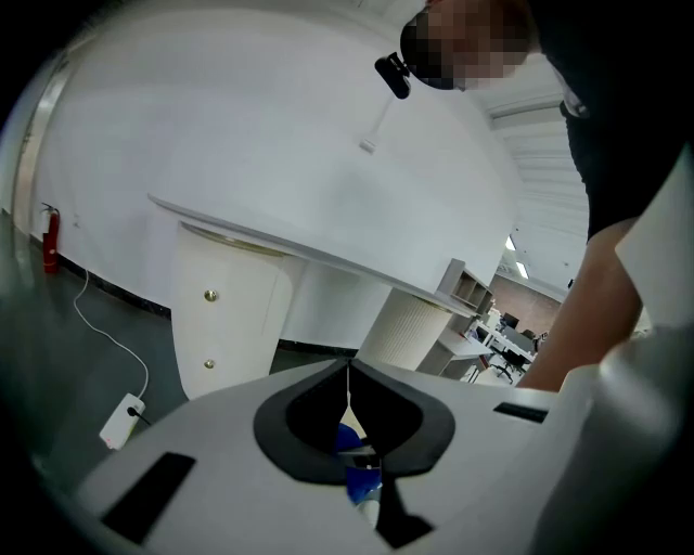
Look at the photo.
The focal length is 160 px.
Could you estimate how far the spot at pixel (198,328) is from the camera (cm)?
31.0 cm

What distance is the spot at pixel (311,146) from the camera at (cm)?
65.0 cm

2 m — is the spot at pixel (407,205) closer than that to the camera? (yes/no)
yes

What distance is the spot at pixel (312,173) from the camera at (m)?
0.700 m

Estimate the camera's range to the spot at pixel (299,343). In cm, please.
100.2 cm

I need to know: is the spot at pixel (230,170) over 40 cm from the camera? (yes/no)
yes

